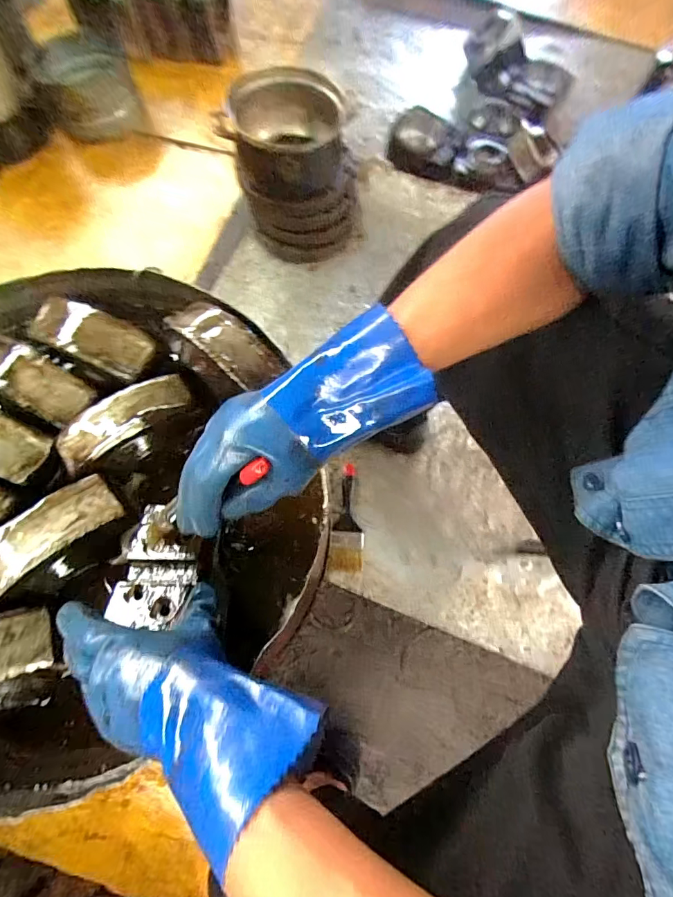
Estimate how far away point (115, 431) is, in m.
0.469
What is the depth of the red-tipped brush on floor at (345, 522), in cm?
79.7
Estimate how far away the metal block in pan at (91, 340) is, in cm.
52.1
